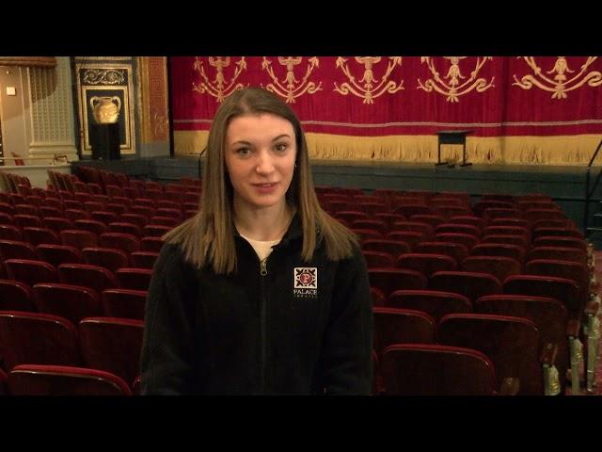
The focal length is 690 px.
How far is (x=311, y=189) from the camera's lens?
1518mm

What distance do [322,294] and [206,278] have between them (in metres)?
0.24

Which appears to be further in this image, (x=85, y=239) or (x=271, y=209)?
(x=85, y=239)

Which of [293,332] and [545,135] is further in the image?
[545,135]

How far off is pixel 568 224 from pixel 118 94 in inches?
369

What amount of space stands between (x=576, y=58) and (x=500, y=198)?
138 inches

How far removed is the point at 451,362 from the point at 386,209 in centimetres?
471

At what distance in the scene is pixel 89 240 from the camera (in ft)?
15.4

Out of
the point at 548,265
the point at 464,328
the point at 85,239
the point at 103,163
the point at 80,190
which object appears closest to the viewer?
the point at 464,328

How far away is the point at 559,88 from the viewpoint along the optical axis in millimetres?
10383

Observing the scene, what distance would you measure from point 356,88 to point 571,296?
916cm

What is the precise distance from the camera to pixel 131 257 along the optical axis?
4.02 m

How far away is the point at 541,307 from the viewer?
286 centimetres

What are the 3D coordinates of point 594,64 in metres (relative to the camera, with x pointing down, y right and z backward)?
(-2.34, 4.27, -9.97)

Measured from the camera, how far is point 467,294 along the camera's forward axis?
3348 mm

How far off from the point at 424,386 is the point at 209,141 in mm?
1170

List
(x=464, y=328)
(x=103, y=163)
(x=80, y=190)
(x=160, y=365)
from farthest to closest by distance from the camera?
(x=103, y=163), (x=80, y=190), (x=464, y=328), (x=160, y=365)

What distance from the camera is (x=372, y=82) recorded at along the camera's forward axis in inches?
468

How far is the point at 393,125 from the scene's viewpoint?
1175 cm

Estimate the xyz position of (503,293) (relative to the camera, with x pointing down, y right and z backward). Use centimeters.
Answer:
(32, 98, -331)

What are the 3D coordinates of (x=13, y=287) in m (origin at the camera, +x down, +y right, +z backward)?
(0.28, -1.31, -3.12)

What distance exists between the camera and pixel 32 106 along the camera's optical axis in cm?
1218
